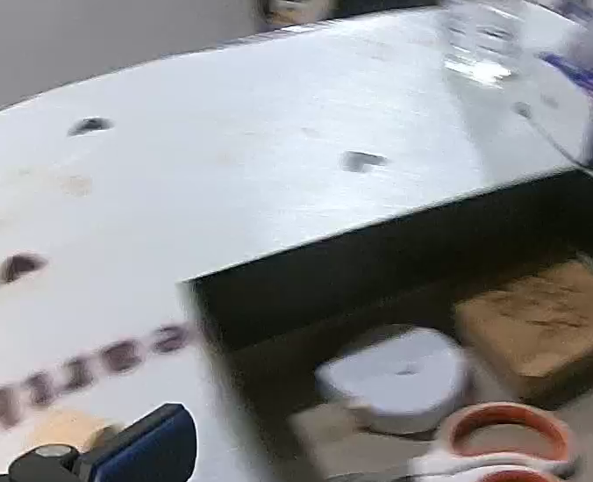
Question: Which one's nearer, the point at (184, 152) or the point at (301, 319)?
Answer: the point at (301, 319)

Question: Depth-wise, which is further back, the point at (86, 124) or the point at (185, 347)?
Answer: the point at (86, 124)

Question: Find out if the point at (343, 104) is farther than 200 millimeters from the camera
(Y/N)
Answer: Y

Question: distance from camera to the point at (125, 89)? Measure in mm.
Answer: approximately 545 millimeters

